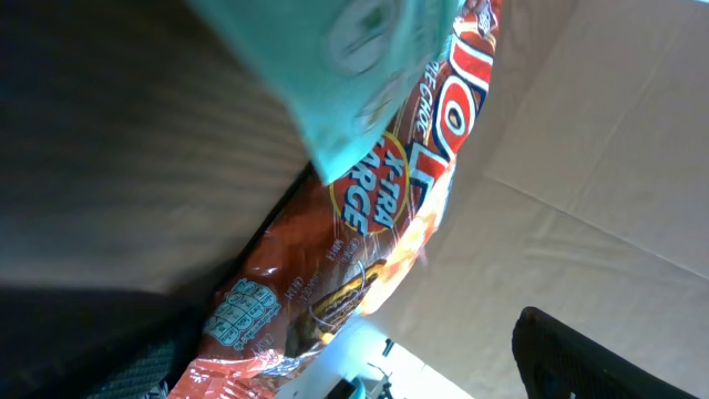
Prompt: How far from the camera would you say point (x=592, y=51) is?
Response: Looks like 66.3 cm.

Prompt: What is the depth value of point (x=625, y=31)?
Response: 64.5 cm, roughly.

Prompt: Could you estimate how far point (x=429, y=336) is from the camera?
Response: Close to 74.2 cm.

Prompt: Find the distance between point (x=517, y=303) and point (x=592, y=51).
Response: They're about 49.1 cm apart.

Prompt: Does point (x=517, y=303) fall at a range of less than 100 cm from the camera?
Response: yes

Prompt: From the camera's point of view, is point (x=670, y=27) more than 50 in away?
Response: no

